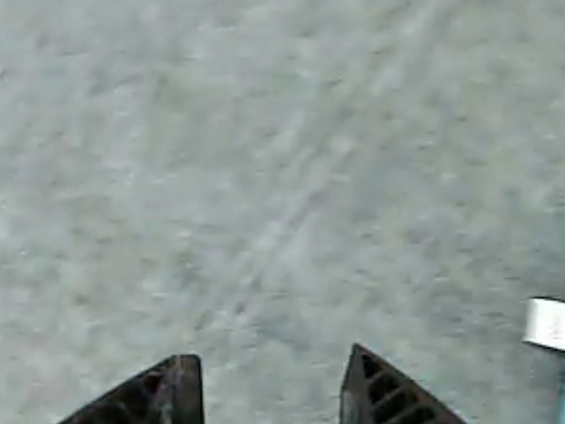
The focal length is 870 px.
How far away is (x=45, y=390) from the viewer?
275 millimetres

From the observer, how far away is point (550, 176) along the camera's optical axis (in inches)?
10.92

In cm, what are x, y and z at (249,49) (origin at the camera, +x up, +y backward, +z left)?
(5.0, -27.3, 1.0)

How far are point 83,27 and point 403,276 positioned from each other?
0.415 feet

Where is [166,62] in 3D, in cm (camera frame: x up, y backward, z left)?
(4.6, -27.2, 3.6)

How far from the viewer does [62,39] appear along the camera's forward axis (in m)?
0.27

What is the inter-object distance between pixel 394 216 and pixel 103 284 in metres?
0.09

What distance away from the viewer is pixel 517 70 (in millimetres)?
276

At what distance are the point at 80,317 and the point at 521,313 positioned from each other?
5.47 inches

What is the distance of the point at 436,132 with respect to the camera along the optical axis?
0.28 metres

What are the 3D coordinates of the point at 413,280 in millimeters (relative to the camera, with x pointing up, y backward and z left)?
(-22, -277, -41)

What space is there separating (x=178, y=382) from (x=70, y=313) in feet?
0.52

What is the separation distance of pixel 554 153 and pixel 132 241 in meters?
0.13

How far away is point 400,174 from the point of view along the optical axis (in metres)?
0.28

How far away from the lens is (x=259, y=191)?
27.5cm

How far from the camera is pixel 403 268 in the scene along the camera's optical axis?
0.28m

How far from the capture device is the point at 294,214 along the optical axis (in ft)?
0.90

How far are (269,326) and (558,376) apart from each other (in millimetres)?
92
